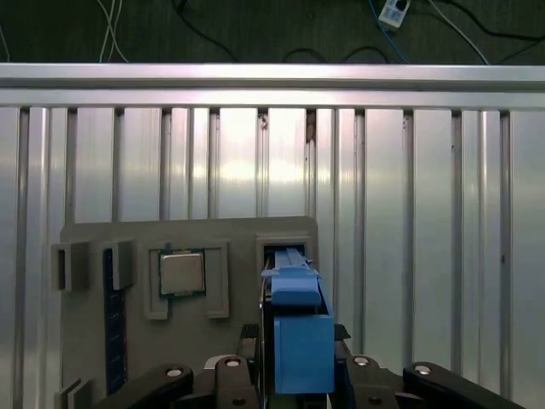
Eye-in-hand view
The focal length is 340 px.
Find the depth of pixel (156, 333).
~10.5 inches
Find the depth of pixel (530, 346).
~10.7 inches
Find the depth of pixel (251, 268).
~10.4 inches
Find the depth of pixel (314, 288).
~4.6 inches
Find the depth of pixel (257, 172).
~11.0 inches
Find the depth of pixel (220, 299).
~10.2 inches
